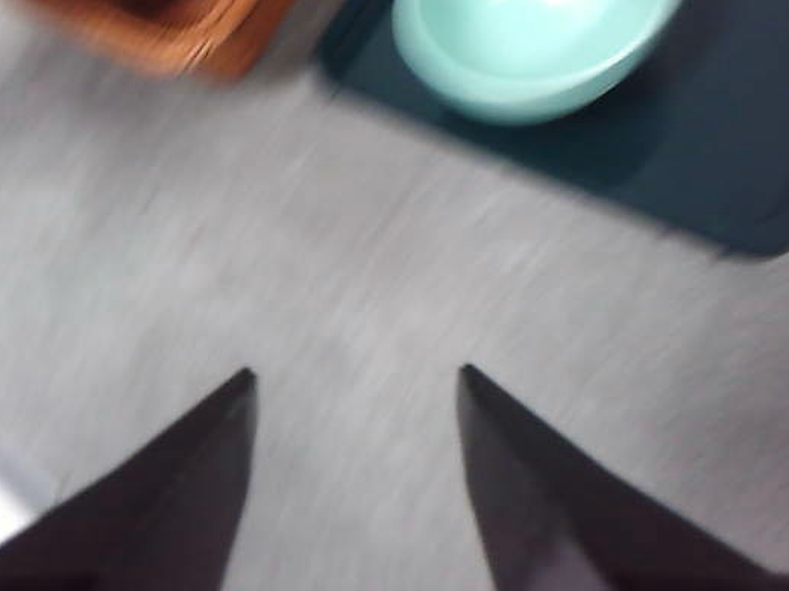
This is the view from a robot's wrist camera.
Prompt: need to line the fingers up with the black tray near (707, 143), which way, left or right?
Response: Right

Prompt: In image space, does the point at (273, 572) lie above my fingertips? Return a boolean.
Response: False

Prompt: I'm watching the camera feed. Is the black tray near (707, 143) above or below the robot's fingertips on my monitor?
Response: Above

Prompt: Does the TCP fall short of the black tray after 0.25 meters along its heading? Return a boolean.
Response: False

